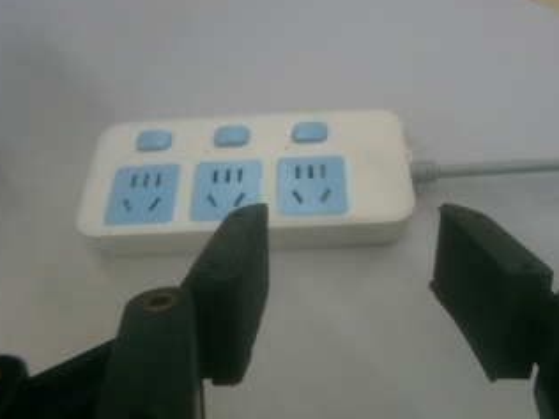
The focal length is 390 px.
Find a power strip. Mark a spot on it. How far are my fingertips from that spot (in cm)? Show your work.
Where the fingertips would meet: pixel (349, 229), depth ≈ 11.2 cm
Power strip: pixel (315, 165), depth ≈ 19.7 cm
Forward = object depth − fingertip depth = 19.7 − 11.2 = 8.5 cm
Right of the fingertips ≈ -1.1 cm
Down from the fingertips ≈ -2.8 cm
Total distance = √(forward² + right² + down²) = √(8.5² + (-1.1)² + (-2.8)²) = 9.0 cm
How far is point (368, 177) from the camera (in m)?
0.19
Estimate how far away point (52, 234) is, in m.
0.21
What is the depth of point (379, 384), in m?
0.18
